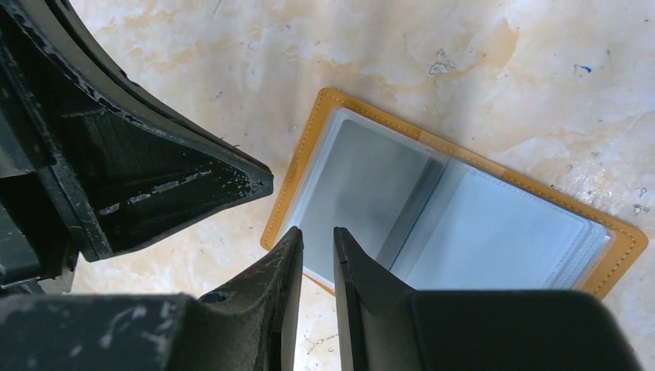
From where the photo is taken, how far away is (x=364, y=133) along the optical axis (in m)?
0.18

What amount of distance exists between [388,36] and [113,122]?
0.13 metres

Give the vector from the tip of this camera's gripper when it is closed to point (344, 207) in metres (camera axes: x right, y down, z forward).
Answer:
(0.013, -0.009, 0.039)

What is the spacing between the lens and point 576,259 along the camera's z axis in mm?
144

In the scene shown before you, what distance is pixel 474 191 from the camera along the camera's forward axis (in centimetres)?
15.9

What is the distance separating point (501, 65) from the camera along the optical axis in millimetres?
149

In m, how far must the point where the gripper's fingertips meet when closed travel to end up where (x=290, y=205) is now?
0.06

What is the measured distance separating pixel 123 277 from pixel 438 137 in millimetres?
283

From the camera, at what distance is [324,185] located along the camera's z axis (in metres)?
0.19

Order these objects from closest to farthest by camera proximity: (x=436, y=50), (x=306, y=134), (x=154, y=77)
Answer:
(x=436, y=50)
(x=306, y=134)
(x=154, y=77)

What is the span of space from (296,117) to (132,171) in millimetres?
93

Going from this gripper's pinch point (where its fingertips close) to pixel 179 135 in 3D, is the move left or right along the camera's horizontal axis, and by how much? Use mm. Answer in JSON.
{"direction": "left", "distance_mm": 56}

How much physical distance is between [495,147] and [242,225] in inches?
6.26

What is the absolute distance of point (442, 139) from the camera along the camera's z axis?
16.3 cm

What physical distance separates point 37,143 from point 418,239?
0.16m

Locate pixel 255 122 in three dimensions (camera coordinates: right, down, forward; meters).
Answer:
(-0.046, -0.041, 0.210)

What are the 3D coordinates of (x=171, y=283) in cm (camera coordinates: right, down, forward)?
(-12.4, 7.6, 26.3)

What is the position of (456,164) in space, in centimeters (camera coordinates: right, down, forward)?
(6.2, -1.1, 16.1)

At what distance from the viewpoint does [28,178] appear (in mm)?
111

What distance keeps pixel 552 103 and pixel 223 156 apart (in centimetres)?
14.7

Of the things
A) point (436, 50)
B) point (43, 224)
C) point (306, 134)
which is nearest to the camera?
point (43, 224)

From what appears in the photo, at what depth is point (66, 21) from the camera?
114 mm

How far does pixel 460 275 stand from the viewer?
163 mm

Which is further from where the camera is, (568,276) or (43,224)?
(568,276)

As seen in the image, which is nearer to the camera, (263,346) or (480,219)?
(263,346)

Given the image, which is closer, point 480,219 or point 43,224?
point 43,224

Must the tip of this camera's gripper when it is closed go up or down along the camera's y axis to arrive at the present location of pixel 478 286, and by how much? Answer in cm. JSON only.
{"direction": "down", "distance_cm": 2.7}
